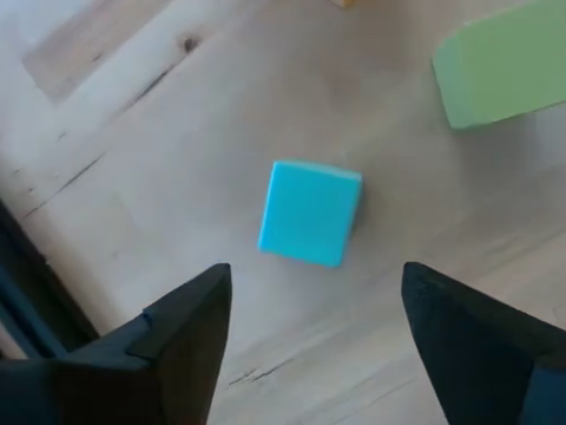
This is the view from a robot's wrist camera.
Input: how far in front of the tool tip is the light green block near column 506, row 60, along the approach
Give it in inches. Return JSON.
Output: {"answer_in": 0.8}
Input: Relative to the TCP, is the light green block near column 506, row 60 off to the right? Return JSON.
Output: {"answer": true}
